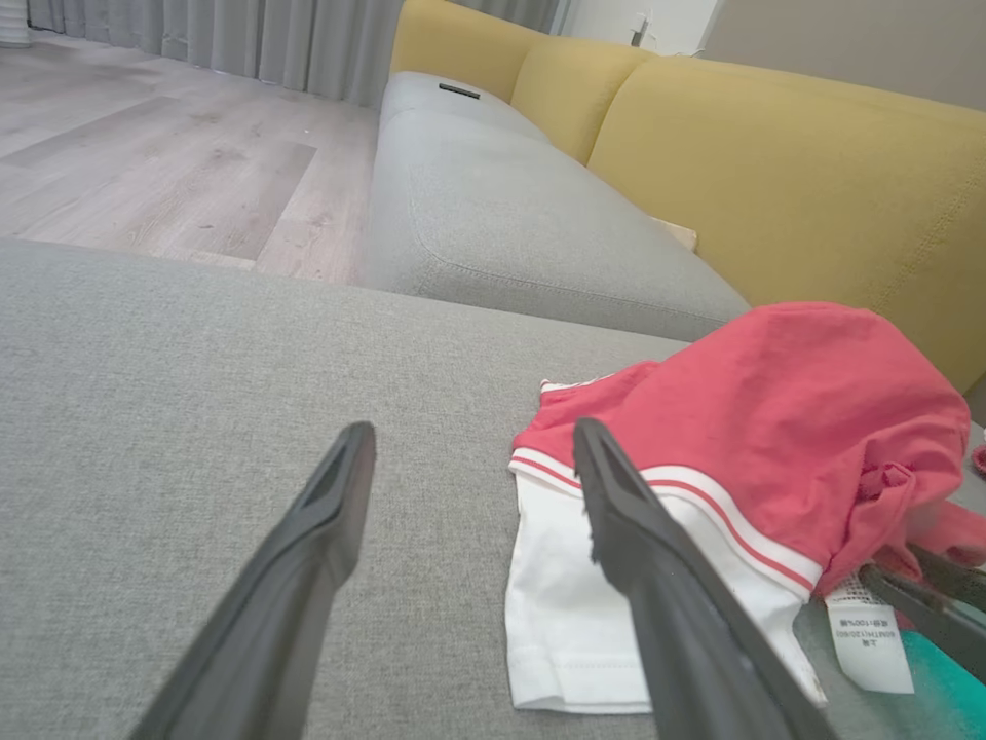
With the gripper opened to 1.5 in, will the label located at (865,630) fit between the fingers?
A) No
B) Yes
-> B)
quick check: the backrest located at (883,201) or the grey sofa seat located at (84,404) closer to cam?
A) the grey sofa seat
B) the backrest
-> A)
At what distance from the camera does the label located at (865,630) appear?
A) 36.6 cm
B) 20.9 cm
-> B)
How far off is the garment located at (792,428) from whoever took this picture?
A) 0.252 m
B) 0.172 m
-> A)
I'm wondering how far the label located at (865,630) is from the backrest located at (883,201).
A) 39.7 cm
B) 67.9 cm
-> B)
